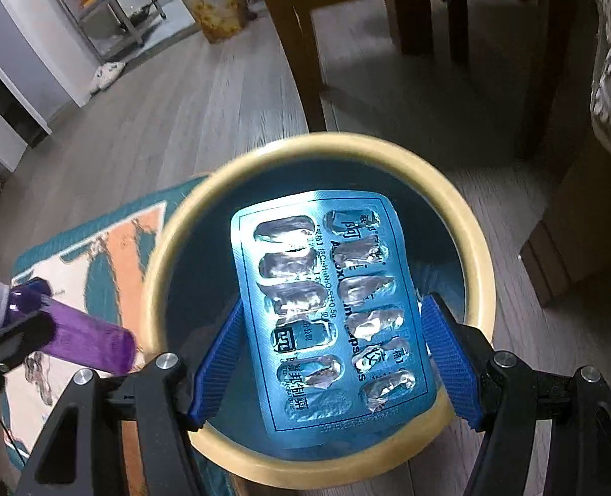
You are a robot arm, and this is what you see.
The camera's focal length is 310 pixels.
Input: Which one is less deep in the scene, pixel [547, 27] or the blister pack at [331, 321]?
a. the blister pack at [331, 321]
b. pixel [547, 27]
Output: a
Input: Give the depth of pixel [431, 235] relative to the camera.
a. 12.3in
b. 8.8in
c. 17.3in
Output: b
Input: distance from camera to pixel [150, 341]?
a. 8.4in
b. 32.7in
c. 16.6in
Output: a
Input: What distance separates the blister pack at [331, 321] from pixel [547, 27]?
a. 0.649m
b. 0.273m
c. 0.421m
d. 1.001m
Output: c
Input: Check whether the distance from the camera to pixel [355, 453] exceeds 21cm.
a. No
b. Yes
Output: a
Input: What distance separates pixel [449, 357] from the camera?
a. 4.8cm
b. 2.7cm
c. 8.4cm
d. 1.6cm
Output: c
